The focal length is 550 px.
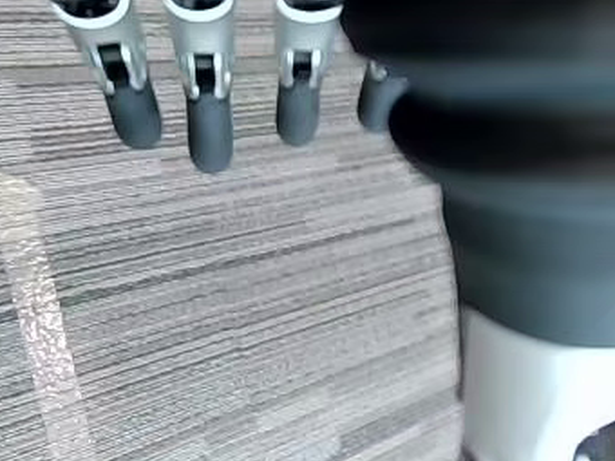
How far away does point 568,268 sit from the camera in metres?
0.068

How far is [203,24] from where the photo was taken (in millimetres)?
124

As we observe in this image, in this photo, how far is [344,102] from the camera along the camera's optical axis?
0.753 meters

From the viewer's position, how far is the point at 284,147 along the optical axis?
2.269 feet

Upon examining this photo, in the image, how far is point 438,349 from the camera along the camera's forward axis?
2.637ft

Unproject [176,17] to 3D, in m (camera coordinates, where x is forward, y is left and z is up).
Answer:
(0.123, 0.030, 0.048)

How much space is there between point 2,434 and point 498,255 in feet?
1.776

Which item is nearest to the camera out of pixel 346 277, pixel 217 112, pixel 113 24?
pixel 113 24

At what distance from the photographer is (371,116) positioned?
0.164 meters

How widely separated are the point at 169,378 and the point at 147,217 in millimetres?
177

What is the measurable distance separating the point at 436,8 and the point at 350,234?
2.248ft

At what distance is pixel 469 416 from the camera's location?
10.8 cm

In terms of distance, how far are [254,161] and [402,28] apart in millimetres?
618

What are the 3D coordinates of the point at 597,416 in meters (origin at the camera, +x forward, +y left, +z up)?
(0.095, -0.049, -0.032)

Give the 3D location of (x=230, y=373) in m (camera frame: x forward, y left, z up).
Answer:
(0.617, 0.089, -0.165)

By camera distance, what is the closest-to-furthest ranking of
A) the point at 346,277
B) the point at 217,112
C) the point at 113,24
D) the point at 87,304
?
the point at 113,24 → the point at 217,112 → the point at 87,304 → the point at 346,277

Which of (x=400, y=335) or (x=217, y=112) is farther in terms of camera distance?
(x=400, y=335)

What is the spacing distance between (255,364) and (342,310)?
5.66 inches

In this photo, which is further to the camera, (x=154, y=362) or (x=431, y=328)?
(x=431, y=328)

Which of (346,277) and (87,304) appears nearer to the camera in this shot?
(87,304)

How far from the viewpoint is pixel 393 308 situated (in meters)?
0.764

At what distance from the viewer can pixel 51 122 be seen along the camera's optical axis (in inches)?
21.20

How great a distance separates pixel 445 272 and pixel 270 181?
0.317 m
